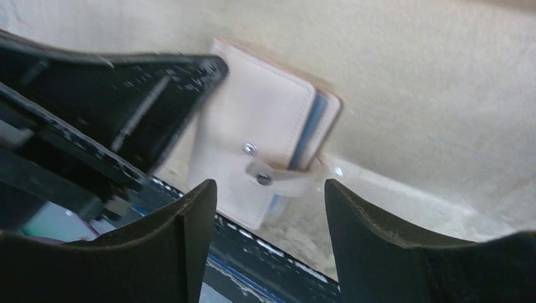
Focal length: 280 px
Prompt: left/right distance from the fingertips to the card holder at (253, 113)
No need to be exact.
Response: Left: 1 cm.

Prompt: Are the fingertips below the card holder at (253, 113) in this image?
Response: Yep.

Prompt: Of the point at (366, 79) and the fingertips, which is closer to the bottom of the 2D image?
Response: The fingertips.

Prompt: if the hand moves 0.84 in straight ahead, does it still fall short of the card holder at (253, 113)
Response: Yep.

